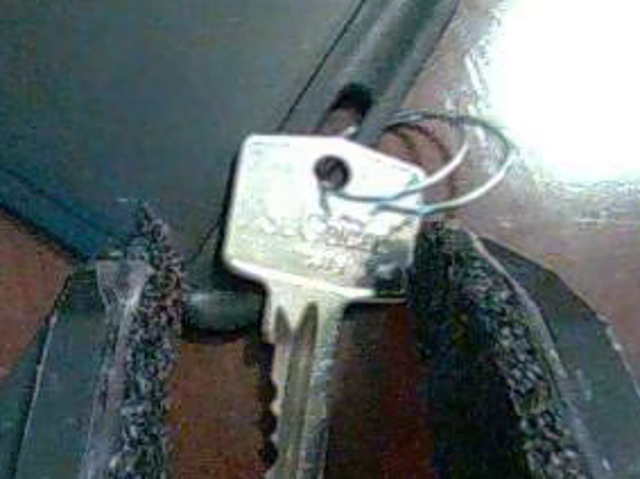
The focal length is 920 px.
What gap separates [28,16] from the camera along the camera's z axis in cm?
11.6

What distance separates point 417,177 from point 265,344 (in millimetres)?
28

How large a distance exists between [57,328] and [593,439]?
4.5 cm

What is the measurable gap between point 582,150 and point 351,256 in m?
0.035

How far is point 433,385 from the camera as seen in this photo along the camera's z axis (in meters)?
0.097

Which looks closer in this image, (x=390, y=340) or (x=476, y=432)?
(x=476, y=432)

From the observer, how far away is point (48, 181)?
109 mm

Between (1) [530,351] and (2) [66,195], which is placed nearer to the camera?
(1) [530,351]

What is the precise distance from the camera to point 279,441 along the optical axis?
4.12 inches

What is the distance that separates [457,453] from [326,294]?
2.6cm

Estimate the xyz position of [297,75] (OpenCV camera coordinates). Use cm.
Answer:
(-0.3, -2.1, 11.6)

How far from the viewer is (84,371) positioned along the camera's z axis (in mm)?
77

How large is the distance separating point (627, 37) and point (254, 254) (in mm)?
61

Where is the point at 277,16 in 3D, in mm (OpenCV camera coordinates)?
(-6, -29, 118)

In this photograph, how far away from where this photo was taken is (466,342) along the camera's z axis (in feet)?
0.288

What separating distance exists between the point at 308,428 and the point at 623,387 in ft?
0.124

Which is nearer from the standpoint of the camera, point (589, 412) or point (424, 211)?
point (589, 412)

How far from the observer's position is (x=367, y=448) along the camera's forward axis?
110mm

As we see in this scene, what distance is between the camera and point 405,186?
0.367 ft

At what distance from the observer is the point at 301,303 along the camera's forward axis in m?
0.108

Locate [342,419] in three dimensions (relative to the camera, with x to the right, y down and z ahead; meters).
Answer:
(0.002, 0.021, 0.110)
